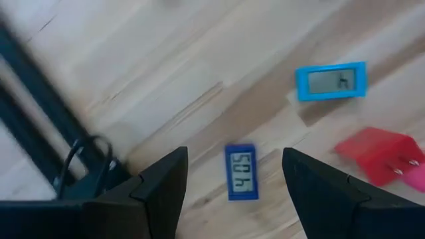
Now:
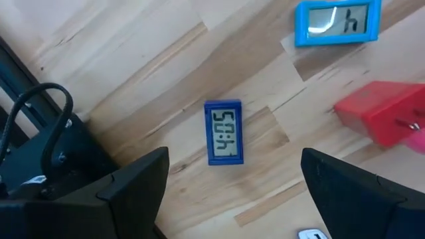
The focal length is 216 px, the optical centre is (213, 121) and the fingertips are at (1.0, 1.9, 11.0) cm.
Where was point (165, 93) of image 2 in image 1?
[191, 139]
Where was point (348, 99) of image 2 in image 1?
[346, 142]
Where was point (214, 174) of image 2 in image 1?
[233, 208]
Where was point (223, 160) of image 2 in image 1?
[241, 196]
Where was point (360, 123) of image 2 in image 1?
[356, 164]
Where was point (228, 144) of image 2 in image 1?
[245, 182]
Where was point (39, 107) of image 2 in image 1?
[88, 153]
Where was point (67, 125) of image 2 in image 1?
[111, 167]
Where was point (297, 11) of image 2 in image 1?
[297, 74]
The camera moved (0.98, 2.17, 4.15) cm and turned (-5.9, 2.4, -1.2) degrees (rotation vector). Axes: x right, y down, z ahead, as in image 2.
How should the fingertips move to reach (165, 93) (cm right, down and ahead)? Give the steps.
Same point in image 1: (191, 139)
Lens distortion: small
Without the rotation = (191, 139) rotated by (5.9, -2.4, 1.2) degrees = (182, 116)
Disparity in y = 116 − 93 = 23 px
Pixels from centre = 116 − 121 = -5 px
Depth = (focal length × move down − pixels from centre × move ahead) ÷ disparity = (216 × 2.17 − (-5) × 4.15) ÷ 23 = (468.72 − (-20.75)) ÷ 23 = 489.47 ÷ 23 = 21.3 cm
Right of the camera = (x − centre x) × depth ÷ focal length = (165 − 213) × 21.3 ÷ 216 = -4.7 cm
Down from the camera = (y − centre y) × depth ÷ focal length = (93 − 121) × 21.3 ÷ 216 = -2.8 cm
Offset = (right, down, depth) − fingertips = (-4.7, -2.8, 21.3) − (1.0, 1.9, 11.0) = (-5.7, -4.7, 10.3) cm
Would closing now pinch that exact spot? no
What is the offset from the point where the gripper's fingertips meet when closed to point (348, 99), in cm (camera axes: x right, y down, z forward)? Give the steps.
Same point in image 1: (346, 142)
Lens distortion: small
Without the rotation = (346, 142) rotated by (5.9, -2.4, 1.2) degrees = (333, 122)
Disparity in y = 122 − 99 = 23 px
Pixels from centre = 122 − 121 = 1 px
Depth = (focal length × move down − pixels from centre × move ahead) ÷ disparity = (216 × 2.17 − 1 × 4.15) ÷ 23 = (468.72 − 4.15) ÷ 23 = 464.57 ÷ 23 = 20.2 cm
Right of the camera ≈ 12.8 cm
Down from the camera ≈ -2.1 cm
Offset = (right, down, depth) − fingertips = (12.8, -2.1, 20.2) − (1.0, 1.9, 11.0) = (11.8, -4.0, 9.2) cm
Would closing now pinch that exact spot? no
